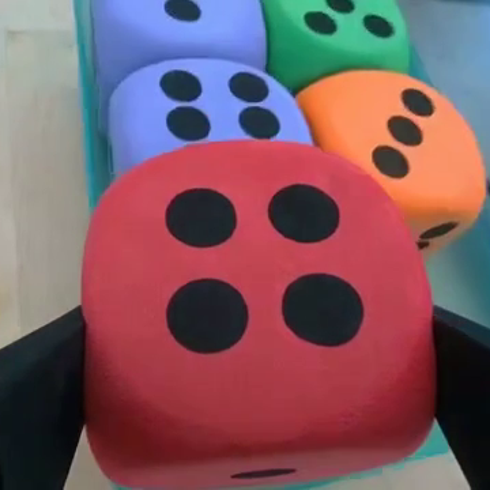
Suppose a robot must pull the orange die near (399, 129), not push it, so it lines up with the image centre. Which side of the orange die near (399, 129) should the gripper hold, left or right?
Left.
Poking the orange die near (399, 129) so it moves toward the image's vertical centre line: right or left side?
Right.
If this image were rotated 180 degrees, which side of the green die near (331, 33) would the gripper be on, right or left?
Right.
